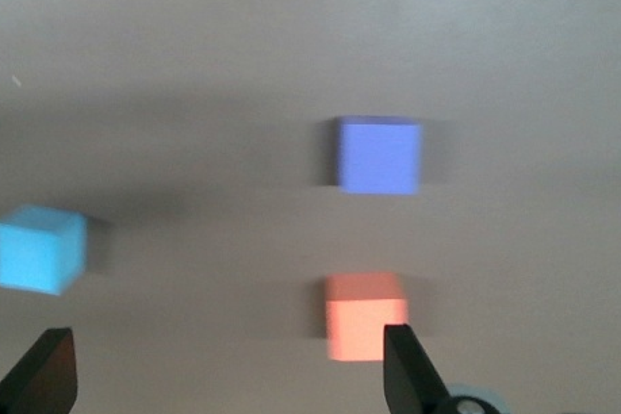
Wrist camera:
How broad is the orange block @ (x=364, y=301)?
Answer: 7.2 cm.
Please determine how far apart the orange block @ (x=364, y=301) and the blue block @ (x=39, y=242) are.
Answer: 29.9 cm.
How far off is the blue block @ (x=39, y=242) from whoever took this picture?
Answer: 47.7 cm.
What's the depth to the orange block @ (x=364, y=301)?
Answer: 46.8 cm.
